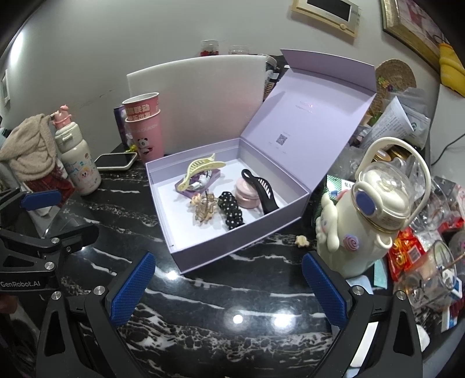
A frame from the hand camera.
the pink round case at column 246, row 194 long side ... 5.9 cm
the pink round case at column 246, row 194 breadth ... 3.7 cm
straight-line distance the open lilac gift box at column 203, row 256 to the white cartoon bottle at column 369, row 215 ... 20.3 cm
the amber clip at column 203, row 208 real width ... 3.9 cm
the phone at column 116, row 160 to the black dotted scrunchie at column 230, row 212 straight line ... 37.6 cm
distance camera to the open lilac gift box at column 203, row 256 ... 22.8 cm
